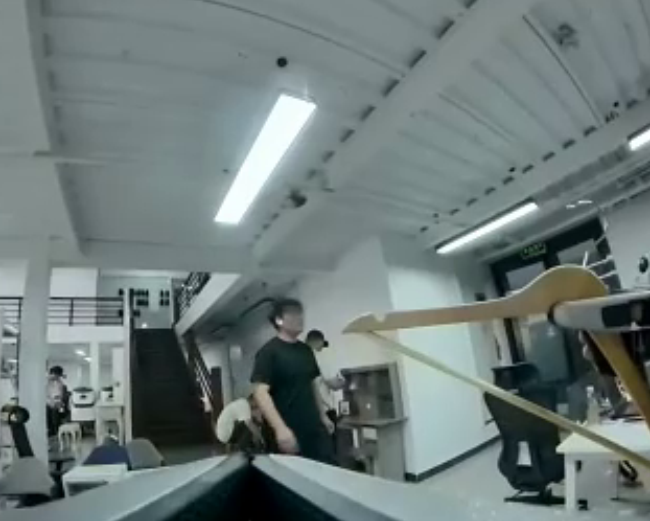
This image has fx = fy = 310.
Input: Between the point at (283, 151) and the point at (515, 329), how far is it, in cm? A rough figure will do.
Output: Measured in 3D, the distance from the point at (515, 329) to the point at (283, 151) is 482 centimeters.
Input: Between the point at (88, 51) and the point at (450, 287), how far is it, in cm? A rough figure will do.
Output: Measured in 3D, the distance from the point at (450, 287) to the point at (88, 51) is 445 centimeters.
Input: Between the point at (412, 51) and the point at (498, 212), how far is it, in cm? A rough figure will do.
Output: Measured in 3D, the distance from the point at (498, 212) to the point at (412, 51) is 228 centimeters.
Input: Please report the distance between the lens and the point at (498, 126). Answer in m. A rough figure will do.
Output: The point at (498, 126) is at a depth of 2.42 meters.
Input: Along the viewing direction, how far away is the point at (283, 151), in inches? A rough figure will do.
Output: The point at (283, 151) appears at a camera distance of 68 inches.
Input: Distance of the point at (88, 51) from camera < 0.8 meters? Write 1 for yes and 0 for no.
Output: 0
